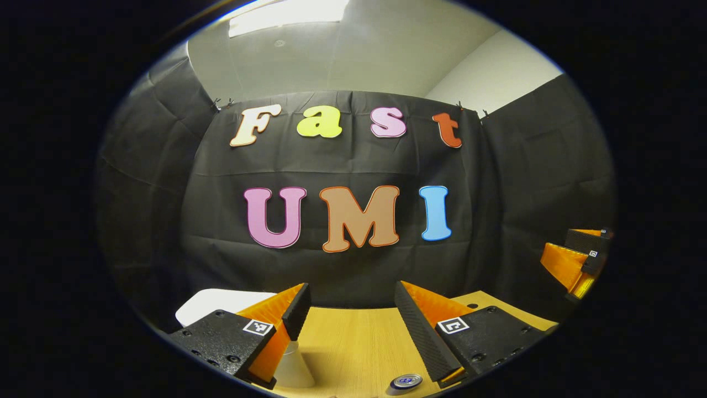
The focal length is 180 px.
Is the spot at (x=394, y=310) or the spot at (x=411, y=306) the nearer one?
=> spot at (x=411, y=306)
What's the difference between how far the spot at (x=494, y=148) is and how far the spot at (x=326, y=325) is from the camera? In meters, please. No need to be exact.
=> 0.20
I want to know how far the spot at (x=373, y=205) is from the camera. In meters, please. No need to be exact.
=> 0.72
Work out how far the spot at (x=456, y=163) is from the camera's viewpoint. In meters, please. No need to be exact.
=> 0.73
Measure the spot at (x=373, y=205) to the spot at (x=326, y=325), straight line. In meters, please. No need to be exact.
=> 0.58
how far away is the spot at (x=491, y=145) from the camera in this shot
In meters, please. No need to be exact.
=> 0.69
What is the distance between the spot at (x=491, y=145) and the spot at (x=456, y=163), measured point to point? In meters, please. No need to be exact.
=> 0.29
